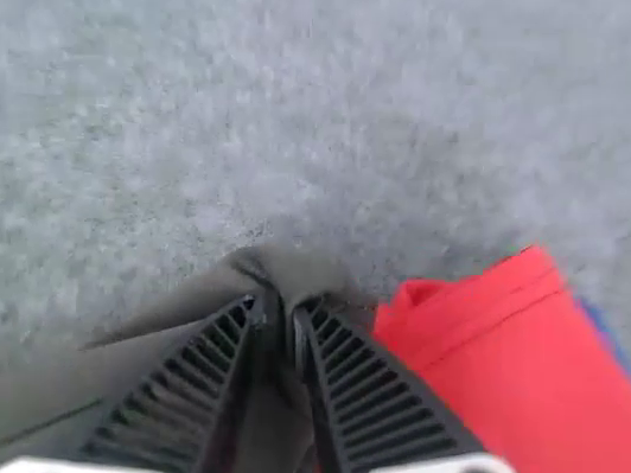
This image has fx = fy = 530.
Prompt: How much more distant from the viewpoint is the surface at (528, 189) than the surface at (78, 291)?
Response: 61 millimetres

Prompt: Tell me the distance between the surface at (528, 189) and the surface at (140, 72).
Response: 193 millimetres

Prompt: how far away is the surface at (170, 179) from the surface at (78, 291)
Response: 57 millimetres

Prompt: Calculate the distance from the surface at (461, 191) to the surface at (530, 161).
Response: 45 millimetres

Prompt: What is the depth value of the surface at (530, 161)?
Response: 269 millimetres

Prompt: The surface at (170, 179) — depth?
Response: 226 millimetres

